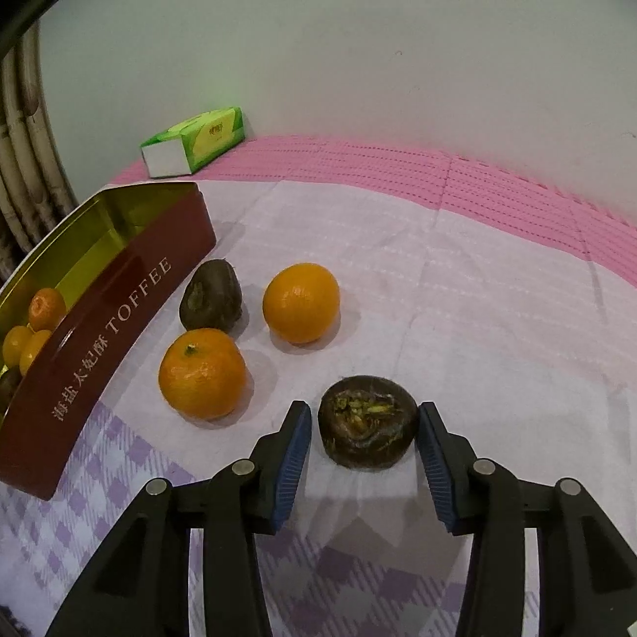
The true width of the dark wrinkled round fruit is 3.7 cm.
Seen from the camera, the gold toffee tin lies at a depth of 12.9 cm.
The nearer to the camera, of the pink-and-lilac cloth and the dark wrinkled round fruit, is the dark wrinkled round fruit.
